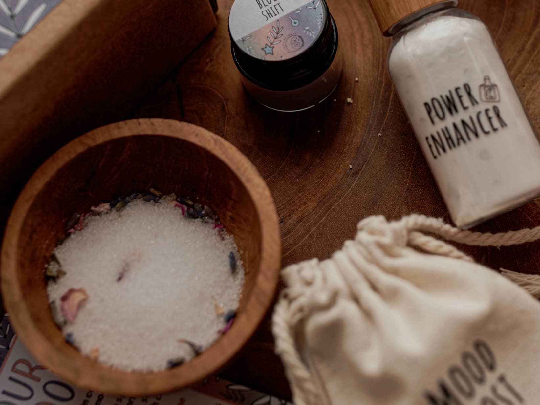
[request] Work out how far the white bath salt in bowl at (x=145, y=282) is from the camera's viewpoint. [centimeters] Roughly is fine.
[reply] 25 cm.
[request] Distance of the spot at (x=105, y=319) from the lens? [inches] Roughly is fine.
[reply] 10 in.
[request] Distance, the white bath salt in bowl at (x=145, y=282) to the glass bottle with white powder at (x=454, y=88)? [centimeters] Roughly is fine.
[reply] 12 cm.
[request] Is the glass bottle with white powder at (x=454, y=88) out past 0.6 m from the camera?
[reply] No.
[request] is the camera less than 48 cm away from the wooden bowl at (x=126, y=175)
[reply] Yes.
